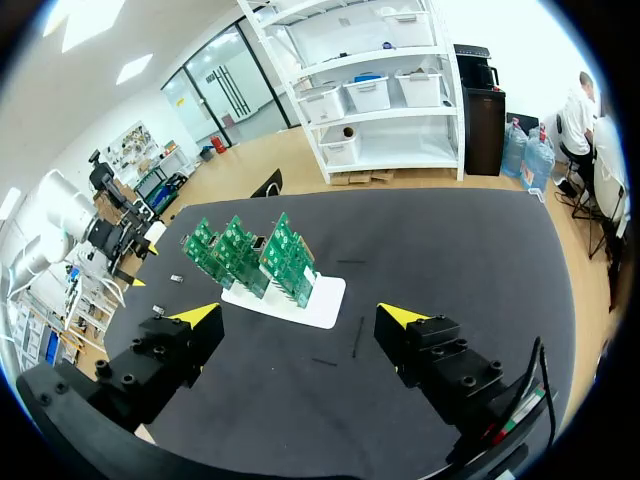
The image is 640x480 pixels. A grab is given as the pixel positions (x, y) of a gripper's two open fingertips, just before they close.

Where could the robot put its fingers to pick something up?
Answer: [[262, 284], [296, 223]]

